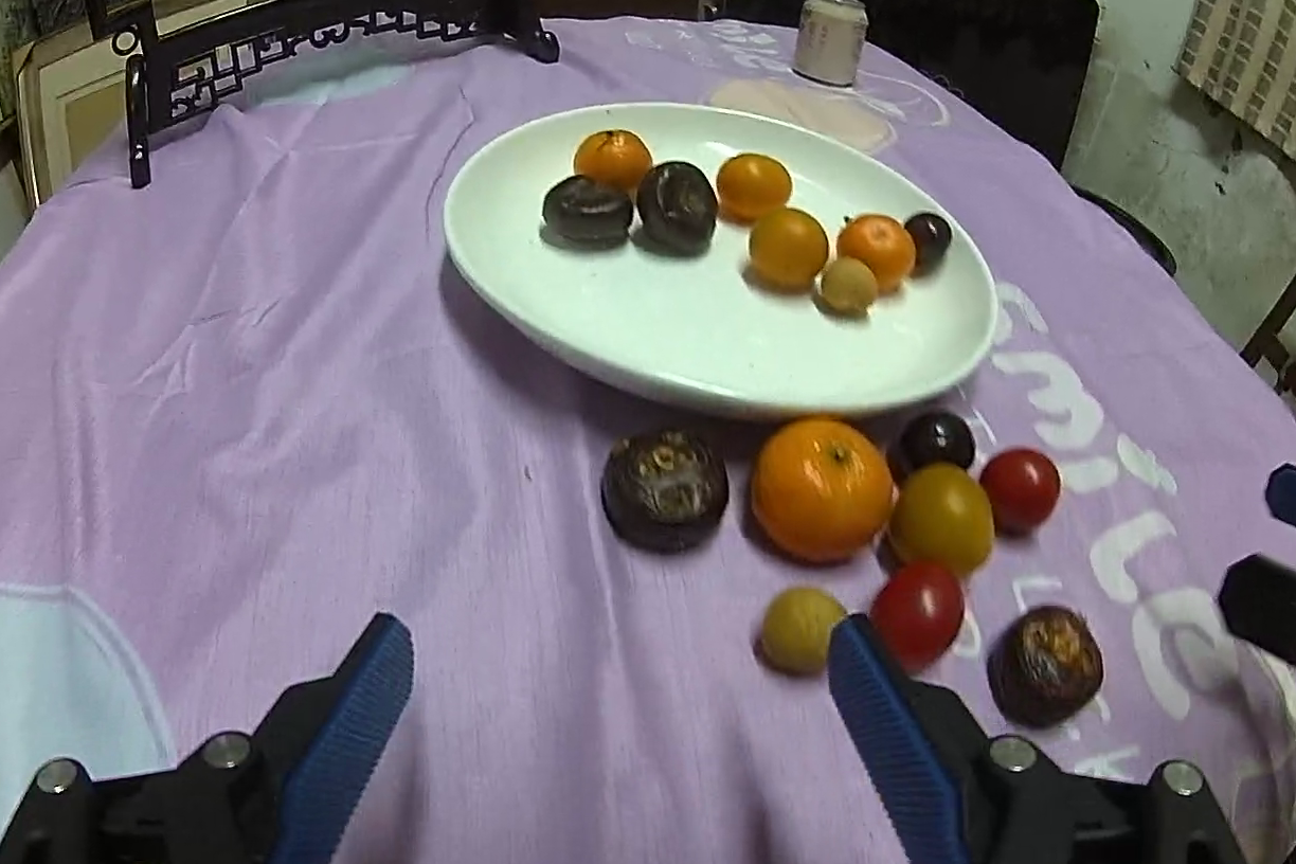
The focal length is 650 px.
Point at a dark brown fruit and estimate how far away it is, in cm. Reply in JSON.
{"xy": [667, 480], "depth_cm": 19.3}
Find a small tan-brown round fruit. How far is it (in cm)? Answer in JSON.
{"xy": [796, 628], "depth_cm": 16.5}
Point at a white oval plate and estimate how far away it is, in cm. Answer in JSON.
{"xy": [679, 331], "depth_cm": 25.8}
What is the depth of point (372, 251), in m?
0.289
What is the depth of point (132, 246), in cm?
30.3
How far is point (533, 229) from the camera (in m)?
0.296
